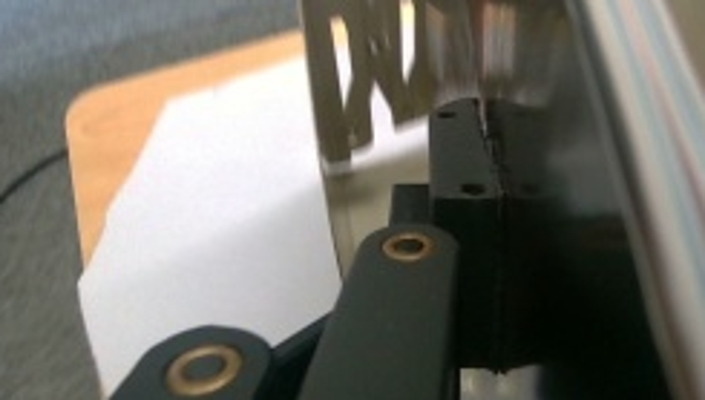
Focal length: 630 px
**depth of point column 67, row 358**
107.1 centimeters

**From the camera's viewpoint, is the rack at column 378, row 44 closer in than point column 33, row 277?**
yes

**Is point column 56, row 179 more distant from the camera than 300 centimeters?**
no

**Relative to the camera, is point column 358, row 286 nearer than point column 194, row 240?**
yes

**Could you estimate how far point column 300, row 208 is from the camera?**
36.9 centimeters

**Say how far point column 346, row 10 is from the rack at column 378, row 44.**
3.8 centimeters

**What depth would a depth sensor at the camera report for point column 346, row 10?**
25.7 centimeters

